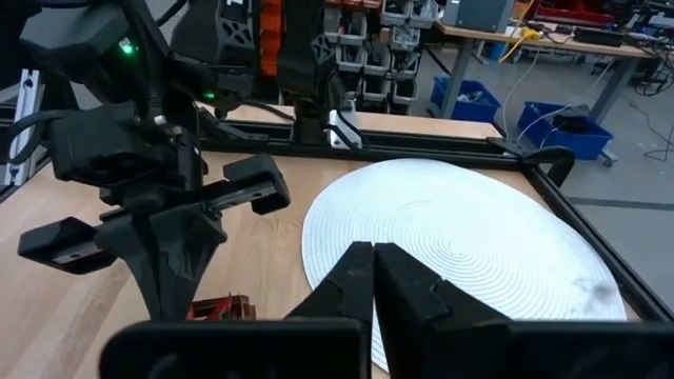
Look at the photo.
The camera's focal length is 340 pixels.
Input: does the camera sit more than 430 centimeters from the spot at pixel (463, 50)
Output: No.
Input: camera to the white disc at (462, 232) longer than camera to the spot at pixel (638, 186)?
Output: No.
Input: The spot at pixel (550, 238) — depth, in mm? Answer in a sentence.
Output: The estimated depth of the spot at pixel (550, 238) from the camera is 439 millimeters.
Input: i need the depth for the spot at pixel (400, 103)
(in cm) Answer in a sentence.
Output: The spot at pixel (400, 103) is at a depth of 212.7 centimeters.
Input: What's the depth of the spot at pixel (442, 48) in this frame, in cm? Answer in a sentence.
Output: From where the picture was taken, the spot at pixel (442, 48) is about 408.9 centimeters away.
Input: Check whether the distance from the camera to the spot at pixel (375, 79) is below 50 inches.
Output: No.
